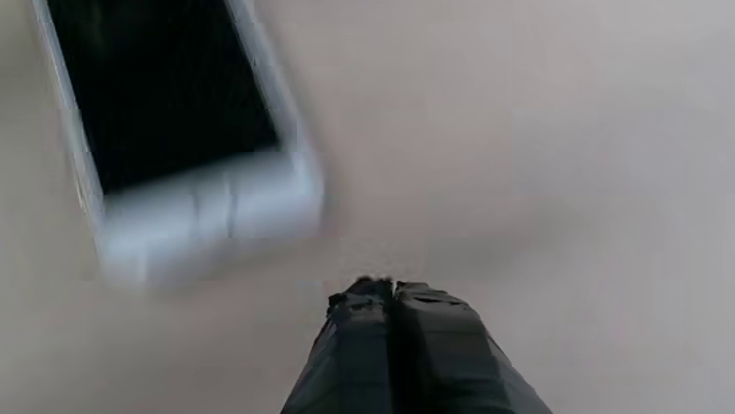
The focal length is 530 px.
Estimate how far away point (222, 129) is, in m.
0.145
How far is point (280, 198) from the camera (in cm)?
14.6
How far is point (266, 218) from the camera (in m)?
0.145
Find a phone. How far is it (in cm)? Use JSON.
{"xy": [198, 171], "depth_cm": 14.1}
